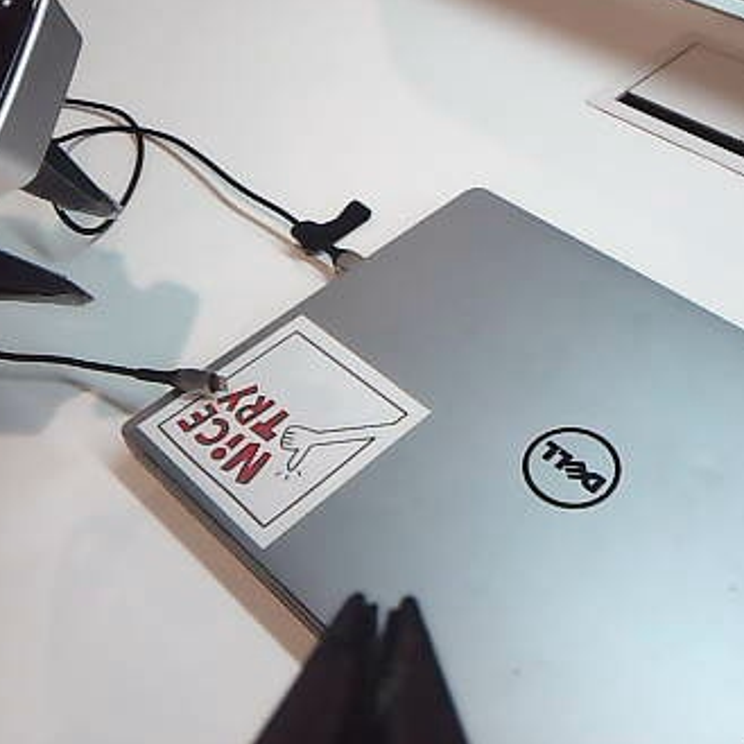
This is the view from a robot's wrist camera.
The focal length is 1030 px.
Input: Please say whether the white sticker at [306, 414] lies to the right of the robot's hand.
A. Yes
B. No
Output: B. No
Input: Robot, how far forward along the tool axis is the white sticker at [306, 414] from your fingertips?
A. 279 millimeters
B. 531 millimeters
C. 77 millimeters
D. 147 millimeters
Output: A. 279 millimeters
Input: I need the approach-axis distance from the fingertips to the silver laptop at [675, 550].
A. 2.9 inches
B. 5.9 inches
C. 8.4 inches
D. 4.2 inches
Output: C. 8.4 inches
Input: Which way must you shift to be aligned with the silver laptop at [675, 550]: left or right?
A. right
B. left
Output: A. right
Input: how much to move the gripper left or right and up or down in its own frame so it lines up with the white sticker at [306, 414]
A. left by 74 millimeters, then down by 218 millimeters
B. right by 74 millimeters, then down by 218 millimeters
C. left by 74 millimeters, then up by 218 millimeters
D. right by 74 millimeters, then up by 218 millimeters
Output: A. left by 74 millimeters, then down by 218 millimeters
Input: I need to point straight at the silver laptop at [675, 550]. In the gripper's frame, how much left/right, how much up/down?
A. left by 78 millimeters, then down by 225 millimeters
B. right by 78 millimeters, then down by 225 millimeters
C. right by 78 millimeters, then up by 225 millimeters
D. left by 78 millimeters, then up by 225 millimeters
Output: B. right by 78 millimeters, then down by 225 millimeters
